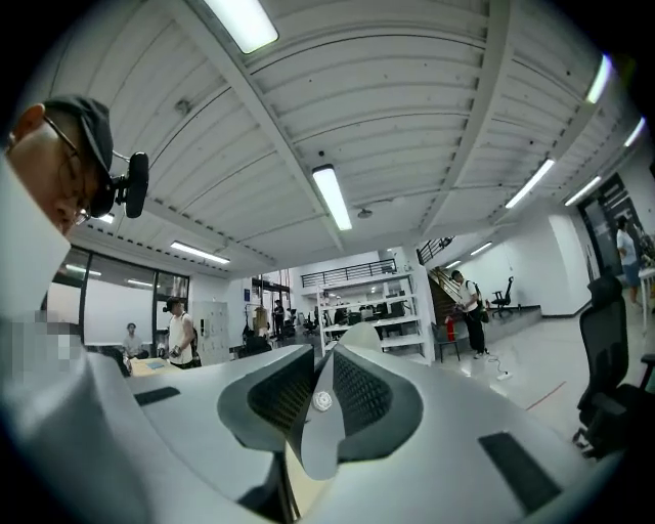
1. Camera-wise, point (342, 139) or point (351, 251), which is closer?
point (342, 139)
2. What distance is point (438, 148) from the camera at in centimeters? Spell it out.
one hundred thirty-five centimetres
3. What's the z-distance of point (206, 246) from the camera in centimeters? Spell it out.
two hundred eighty-four centimetres
4. distance camera point (287, 206)
(in centimeters) Spell it out.
two hundred twenty-three centimetres
5. What's the z-distance of point (215, 228) from the camera in centimeters? Spell it out.
two hundred thirty-nine centimetres
6. Report the point-to-point distance between point (206, 246) and point (351, 251). (in centimeters) Spell it out.
three hundred thirty-six centimetres
7. Give me the range from the camera to point (360, 227). (in centimeters) Spell it out.
three hundred sixteen centimetres
